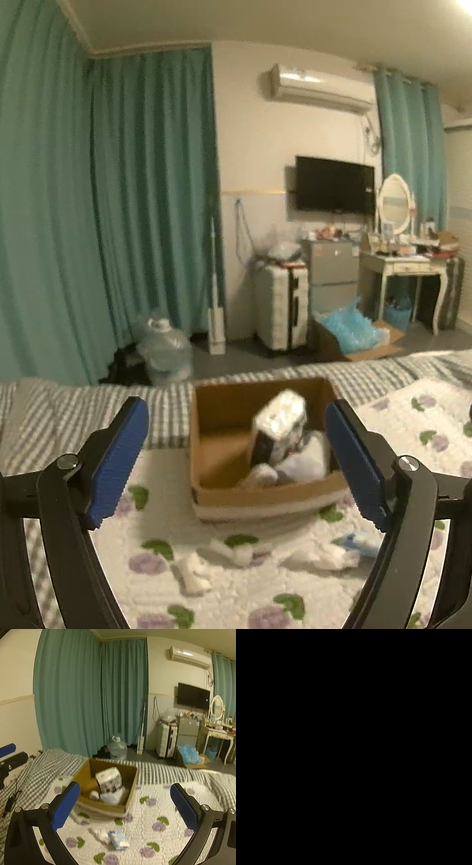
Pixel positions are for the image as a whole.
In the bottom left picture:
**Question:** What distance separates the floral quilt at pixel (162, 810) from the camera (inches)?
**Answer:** 13.9 inches

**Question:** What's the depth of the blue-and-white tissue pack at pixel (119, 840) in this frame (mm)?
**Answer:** 239 millimeters

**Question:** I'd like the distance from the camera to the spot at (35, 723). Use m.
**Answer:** 0.707 meters

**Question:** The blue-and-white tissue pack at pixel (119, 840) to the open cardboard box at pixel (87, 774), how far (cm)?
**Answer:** 32.0 centimeters

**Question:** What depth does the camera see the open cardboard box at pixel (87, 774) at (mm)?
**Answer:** 488 millimeters

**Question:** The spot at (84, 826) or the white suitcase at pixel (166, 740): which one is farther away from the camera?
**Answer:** The white suitcase at pixel (166, 740)

